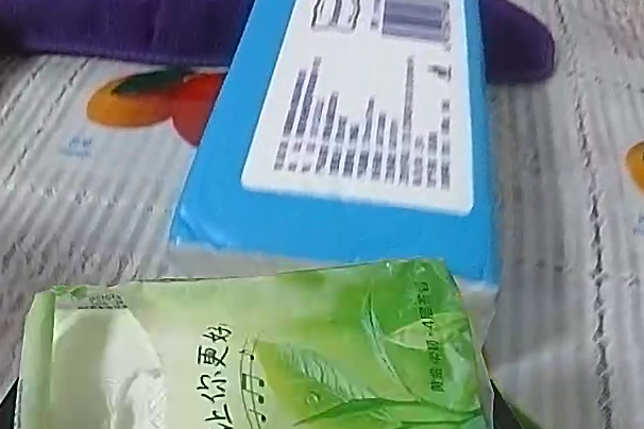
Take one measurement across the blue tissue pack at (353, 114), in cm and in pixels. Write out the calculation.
Real span ~ 8.6 cm
Endpoints: (221, 89), (492, 142)
Apparent span = sqrt((492 - 221)**2 + (142 - 89)**2) = 276 px
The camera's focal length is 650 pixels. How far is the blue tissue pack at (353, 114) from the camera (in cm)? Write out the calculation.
Depth = focal length * real span / apparent span = 650 * 8.6 / 276 = 20.3 cm
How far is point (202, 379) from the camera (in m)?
0.098
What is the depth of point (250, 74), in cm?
21.2
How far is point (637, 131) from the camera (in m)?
0.263
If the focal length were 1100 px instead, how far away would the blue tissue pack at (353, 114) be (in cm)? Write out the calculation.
Depth = focal length * real span / apparent span = 1100 * 8.6 / 276 = 34.3 cm
